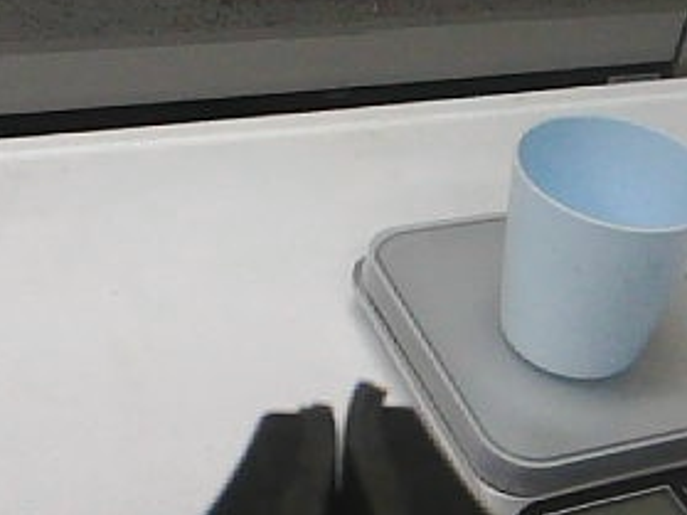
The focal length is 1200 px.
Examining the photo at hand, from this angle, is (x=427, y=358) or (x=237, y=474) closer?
(x=237, y=474)

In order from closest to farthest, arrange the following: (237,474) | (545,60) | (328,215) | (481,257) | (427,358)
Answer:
(237,474), (427,358), (481,257), (328,215), (545,60)

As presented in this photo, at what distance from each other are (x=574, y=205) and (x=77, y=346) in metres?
0.215

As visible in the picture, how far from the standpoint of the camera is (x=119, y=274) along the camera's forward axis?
55.3cm

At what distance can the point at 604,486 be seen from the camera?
45.0 cm

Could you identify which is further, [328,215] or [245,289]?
[328,215]

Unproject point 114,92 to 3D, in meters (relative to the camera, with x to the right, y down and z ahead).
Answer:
(-0.123, -0.088, 0.642)

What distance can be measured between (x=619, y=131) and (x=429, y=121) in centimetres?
23.4

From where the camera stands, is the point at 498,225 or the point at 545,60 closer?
the point at 498,225

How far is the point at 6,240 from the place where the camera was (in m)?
0.563

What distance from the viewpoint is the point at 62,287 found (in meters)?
0.542

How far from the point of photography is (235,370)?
512mm

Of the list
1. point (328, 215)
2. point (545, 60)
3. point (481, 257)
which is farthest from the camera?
point (545, 60)

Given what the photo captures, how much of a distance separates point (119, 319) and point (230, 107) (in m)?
0.188

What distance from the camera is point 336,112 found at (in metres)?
0.687

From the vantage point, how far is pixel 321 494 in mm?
106

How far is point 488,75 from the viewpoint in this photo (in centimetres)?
72.5

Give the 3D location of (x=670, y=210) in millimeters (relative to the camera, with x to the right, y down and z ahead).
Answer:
(123, -18, 456)

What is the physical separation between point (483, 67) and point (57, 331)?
0.322 metres

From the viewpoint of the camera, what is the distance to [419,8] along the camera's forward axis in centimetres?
65.8

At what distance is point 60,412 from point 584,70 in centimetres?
41.4

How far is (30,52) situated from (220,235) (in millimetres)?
138

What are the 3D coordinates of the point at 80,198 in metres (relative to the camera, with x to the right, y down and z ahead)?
(-0.130, -0.029, 0.595)
